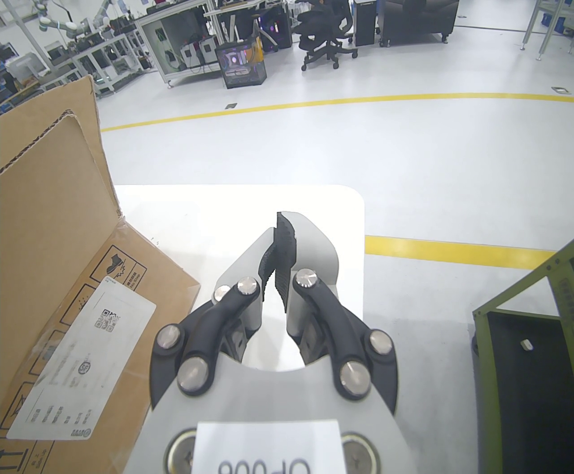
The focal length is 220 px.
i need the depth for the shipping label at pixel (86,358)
About 0.6 ft.
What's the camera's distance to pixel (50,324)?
Looks like 0.5 ft.
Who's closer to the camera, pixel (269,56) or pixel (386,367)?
That's pixel (386,367).
